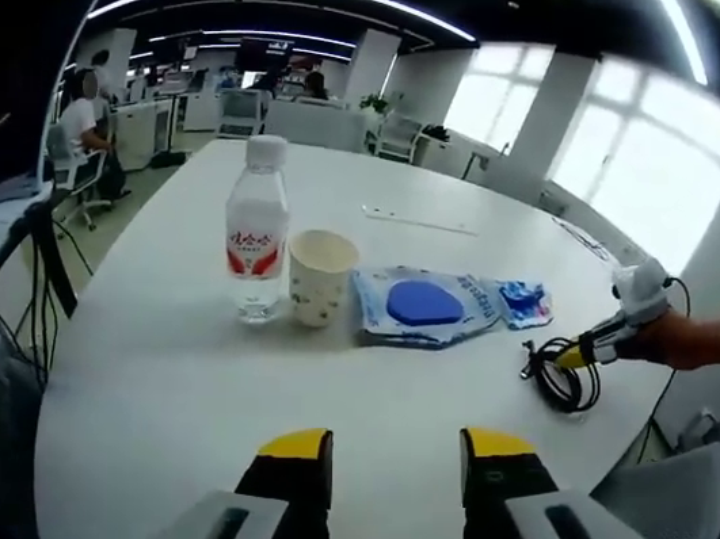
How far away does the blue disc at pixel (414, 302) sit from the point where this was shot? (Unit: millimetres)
352

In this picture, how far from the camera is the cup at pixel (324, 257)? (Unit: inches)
10.5

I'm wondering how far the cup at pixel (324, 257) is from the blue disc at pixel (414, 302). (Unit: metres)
0.131

